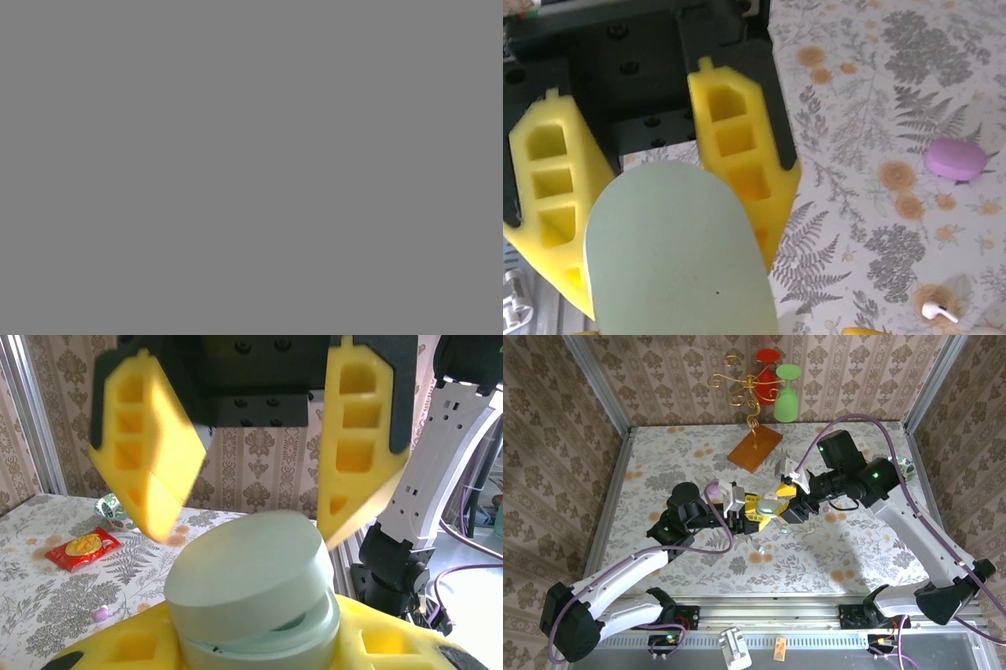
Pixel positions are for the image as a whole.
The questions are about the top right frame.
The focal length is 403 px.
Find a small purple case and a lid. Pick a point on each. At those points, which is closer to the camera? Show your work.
Small purple case: pixel (957, 159), depth ≈ 42.9 cm
Lid: pixel (679, 301), depth ≈ 8.8 cm
Compare the depths: 8.8 < 42.9
Closer to the camera: lid
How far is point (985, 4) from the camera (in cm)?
57.1
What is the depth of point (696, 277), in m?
0.091
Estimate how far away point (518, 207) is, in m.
0.108
